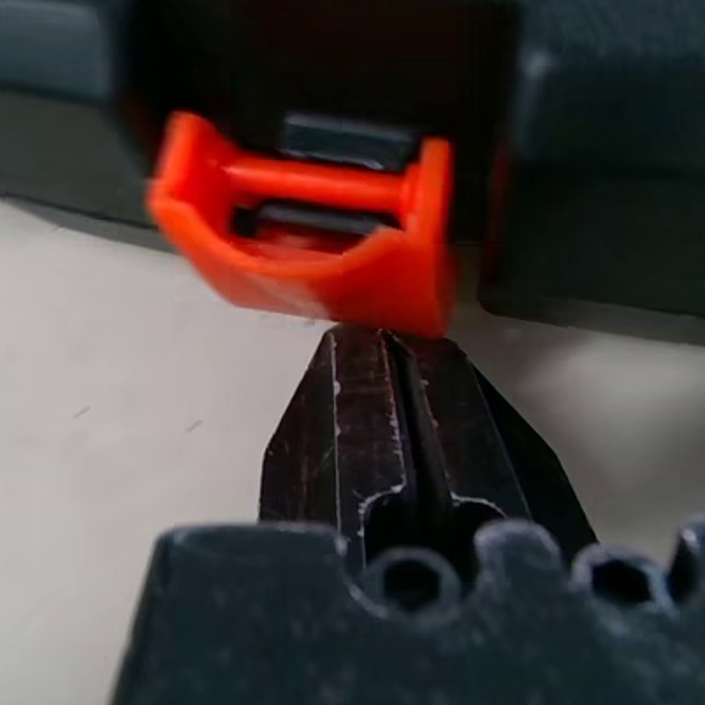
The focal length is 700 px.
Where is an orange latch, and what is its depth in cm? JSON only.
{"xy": [255, 218], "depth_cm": 7.8}
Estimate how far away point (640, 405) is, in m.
0.10
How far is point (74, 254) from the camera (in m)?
0.11
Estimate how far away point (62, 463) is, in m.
0.11
